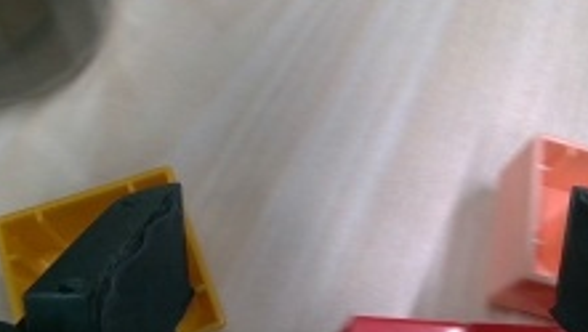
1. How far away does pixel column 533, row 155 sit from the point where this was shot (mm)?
117 millimeters.
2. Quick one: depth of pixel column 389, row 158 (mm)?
140 millimeters.
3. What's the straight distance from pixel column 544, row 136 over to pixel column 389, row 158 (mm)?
36 millimeters.
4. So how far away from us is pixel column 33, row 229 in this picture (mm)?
103 millimeters.
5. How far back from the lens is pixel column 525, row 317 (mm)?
125 millimeters.
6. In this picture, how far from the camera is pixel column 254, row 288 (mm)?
123 millimeters.
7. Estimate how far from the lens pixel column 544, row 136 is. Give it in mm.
118 millimeters.
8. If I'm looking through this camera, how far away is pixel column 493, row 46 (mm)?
157 millimeters.
